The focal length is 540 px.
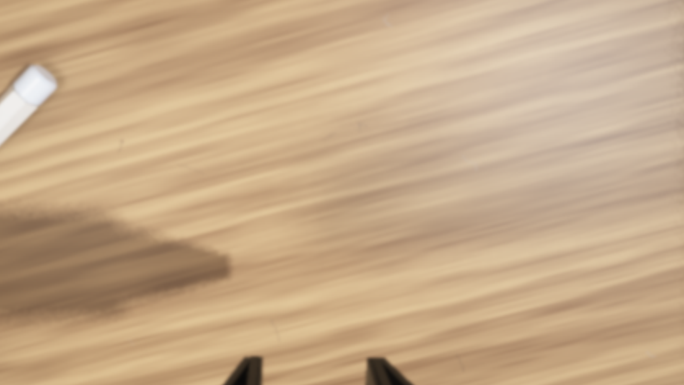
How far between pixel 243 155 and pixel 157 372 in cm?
9.5

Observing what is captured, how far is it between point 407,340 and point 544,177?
8.0 cm

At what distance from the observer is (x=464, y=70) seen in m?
0.191

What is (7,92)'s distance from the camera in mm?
167

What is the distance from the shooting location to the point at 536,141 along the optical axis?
0.201 m

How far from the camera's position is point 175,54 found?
177mm

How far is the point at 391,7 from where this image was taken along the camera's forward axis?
0.599ft

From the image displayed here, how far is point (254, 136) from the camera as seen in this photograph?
7.36 inches

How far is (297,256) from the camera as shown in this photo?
20.1 cm

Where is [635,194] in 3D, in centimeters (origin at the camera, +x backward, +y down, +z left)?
(-21.2, 0.1, -10.8)

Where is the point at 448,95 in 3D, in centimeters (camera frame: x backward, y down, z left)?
(-19.3, -3.3, -3.6)

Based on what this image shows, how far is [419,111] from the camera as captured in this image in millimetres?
193

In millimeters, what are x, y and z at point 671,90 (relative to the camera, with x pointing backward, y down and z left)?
(-203, -35, -114)

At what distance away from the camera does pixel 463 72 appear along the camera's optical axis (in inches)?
7.53
